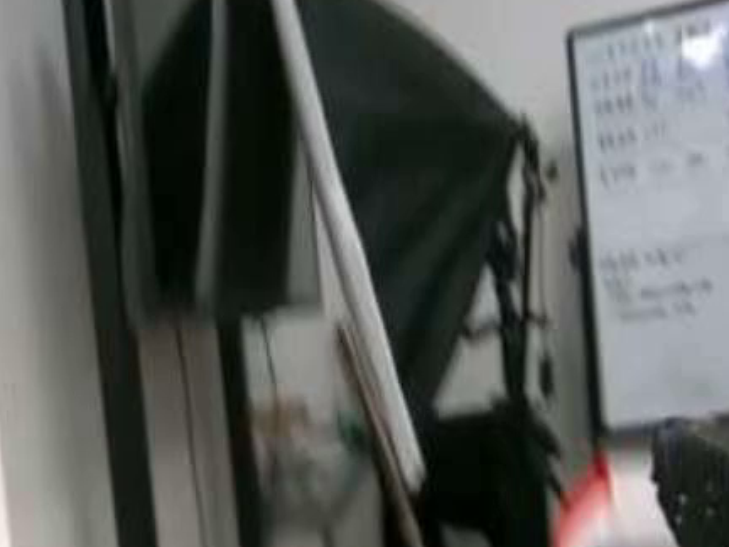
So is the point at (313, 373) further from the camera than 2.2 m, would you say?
Yes
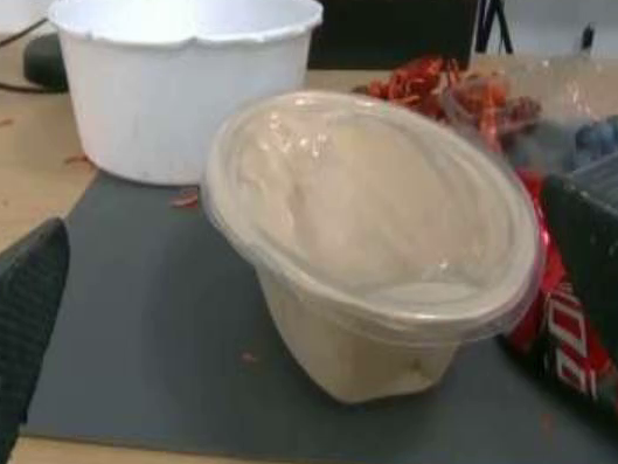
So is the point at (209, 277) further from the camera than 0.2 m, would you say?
Yes
